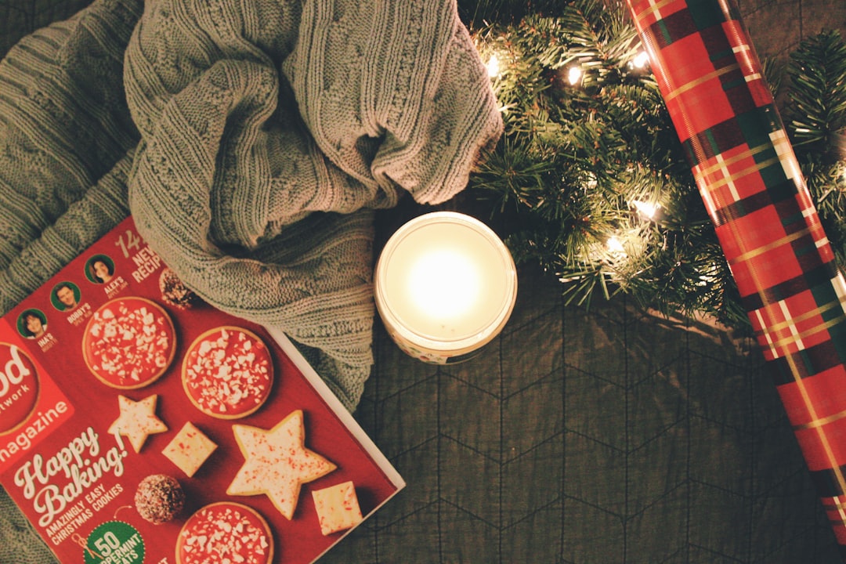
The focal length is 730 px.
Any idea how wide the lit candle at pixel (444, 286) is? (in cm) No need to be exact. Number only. 9
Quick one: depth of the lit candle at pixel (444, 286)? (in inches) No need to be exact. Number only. 18
